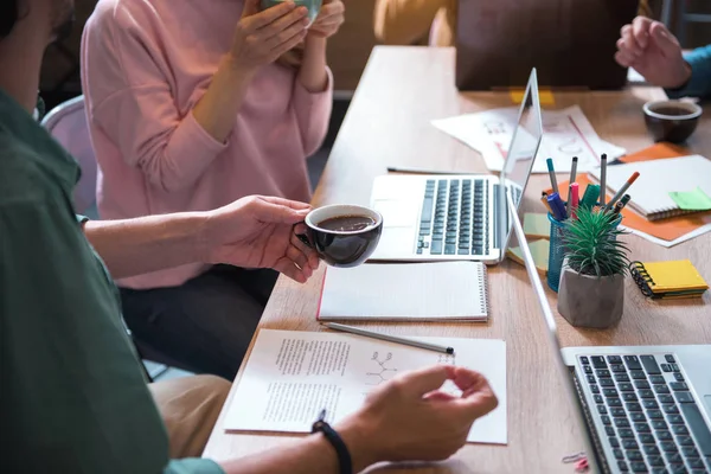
### Compare the document with chart located at [348, 379] with the spot at pixel [11, 215]: which one is closer to the camera?
A. the document with chart located at [348, 379] B. the spot at pixel [11, 215]
B

### How much distance separates the camera from the open laptop located at [456, 202]?
A. 1.7 m B. 1.2 m
A

### So how far away from us is the spiral notebook located at [405, 292] in this picture?
A. 1.5 m B. 0.9 m
A

### If you stretched a string from the spot at pixel [11, 215] straight to the spiral notebook located at [405, 292], how long would it be?
A. 2.4 m B. 0.6 m C. 1.5 m D. 0.9 m
B

### Tell me the distance between the camera and the spot at pixel [370, 286].
A. 5.9 m B. 11.9 m C. 3.0 m D. 1.5 m
D

### please estimate depth for the spot at pixel [318, 314]
A. 0.5 m B. 1.4 m C. 2.3 m D. 0.9 m
B

### Using depth, how far is the open laptop located at [456, 202] from the document with chart located at [348, 379]?
A. 0.4 m B. 0.7 m
A

### What's the distance from my viewpoint to the spot at pixel [529, 322]?
A. 0.8 m B. 0.5 m C. 1.4 m
C

